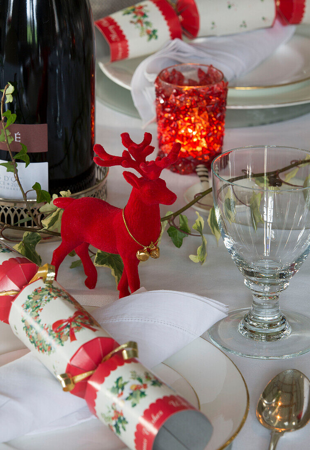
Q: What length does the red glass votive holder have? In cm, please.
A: 12.5 centimeters
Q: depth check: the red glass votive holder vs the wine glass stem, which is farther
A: The red glass votive holder
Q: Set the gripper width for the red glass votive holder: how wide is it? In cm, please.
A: 7.8 centimeters
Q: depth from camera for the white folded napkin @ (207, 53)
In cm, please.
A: 111.1 centimeters
